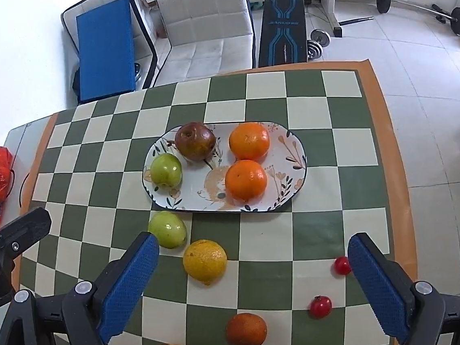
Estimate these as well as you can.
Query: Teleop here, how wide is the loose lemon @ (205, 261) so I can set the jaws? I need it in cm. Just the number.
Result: 6.1
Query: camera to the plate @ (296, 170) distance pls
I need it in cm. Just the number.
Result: 38.3
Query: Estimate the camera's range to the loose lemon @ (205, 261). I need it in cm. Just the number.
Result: 30.3
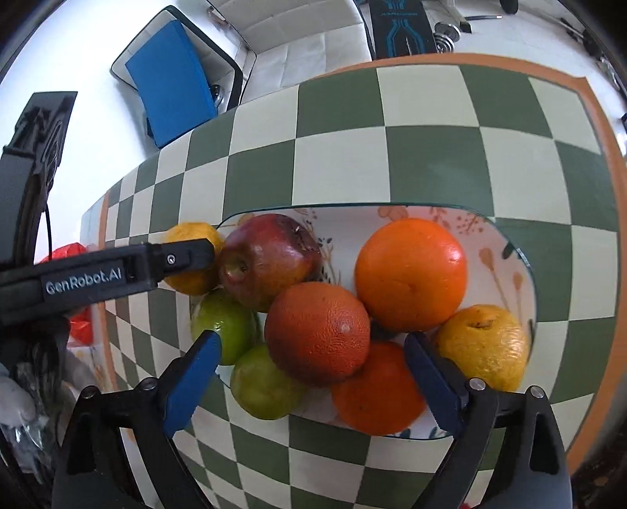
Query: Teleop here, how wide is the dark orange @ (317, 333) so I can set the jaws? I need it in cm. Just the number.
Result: 5.0
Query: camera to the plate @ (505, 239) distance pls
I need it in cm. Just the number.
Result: 10.6
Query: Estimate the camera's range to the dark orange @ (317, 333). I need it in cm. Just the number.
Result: 9.7
